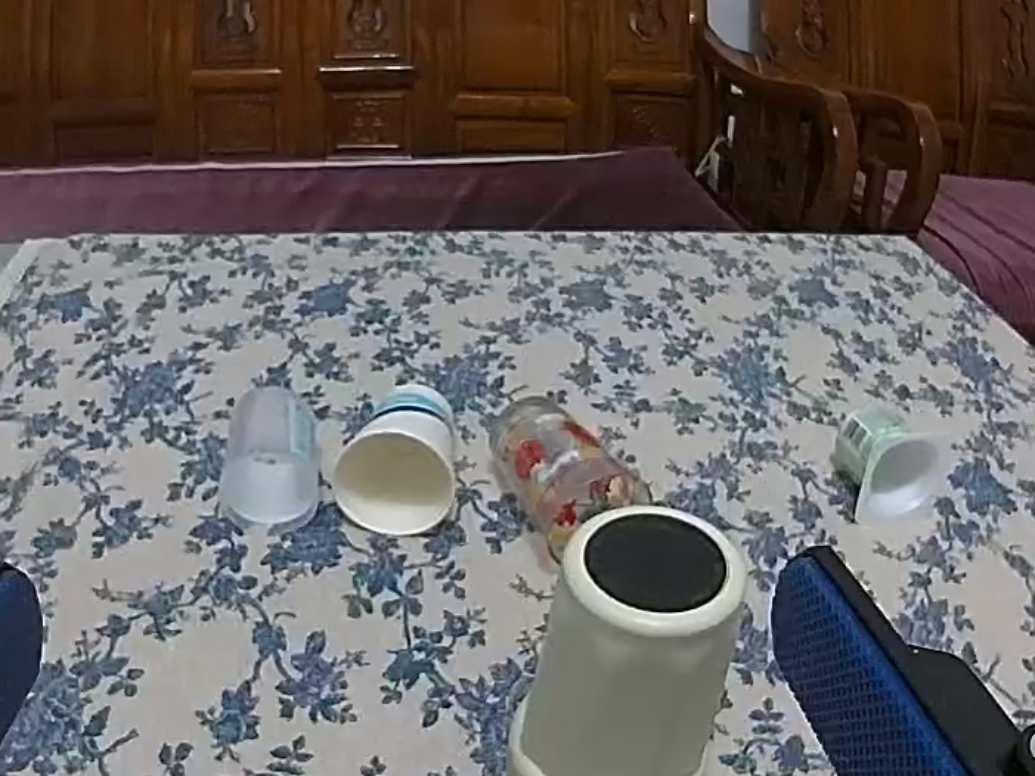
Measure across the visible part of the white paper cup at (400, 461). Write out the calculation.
Actual size ≈ 7.0 cm
Endpoints: (332, 461), (455, 461)
Size in the image = 455 − 332 = 123 px
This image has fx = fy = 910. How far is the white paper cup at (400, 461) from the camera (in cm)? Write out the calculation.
Depth = focal length × actual size / size in the image = 910 × 7.0 / 123 = 51.8 cm
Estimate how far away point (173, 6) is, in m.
1.488
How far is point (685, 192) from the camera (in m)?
1.359
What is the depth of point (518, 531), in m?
0.528
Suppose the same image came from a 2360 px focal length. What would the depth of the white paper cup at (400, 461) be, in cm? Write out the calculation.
Depth = focal length × actual size / size in the image = 2360 × 7.0 / 123 = 134.3 cm
